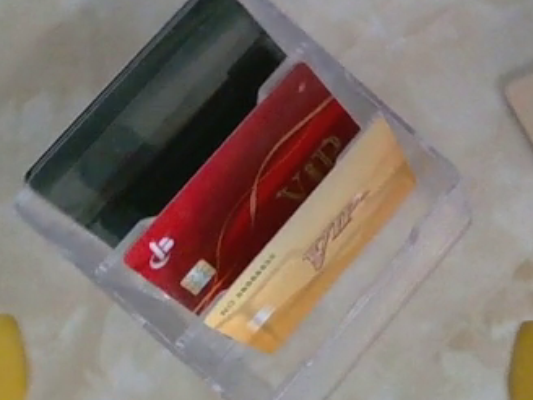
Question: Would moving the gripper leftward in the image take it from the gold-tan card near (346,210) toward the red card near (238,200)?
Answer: yes

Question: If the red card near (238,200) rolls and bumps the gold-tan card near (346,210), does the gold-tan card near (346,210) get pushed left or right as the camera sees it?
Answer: right

